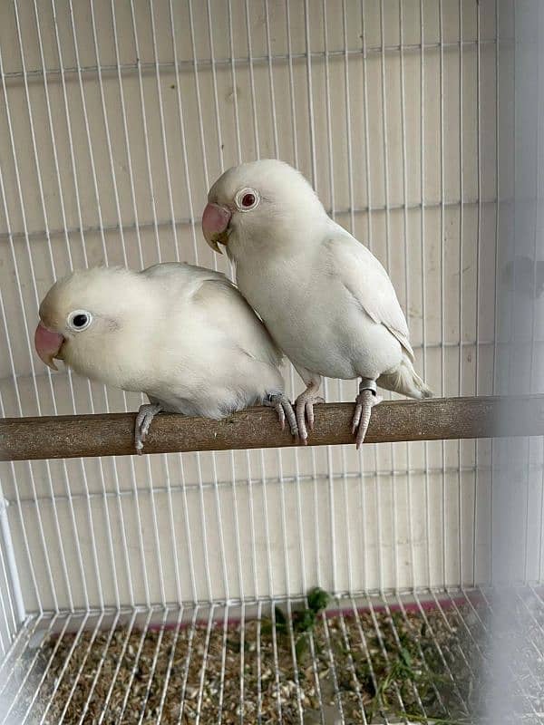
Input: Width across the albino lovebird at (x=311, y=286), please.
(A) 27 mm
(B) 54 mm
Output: B
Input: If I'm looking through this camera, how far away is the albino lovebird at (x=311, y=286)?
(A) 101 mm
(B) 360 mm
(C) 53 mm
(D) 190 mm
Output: B
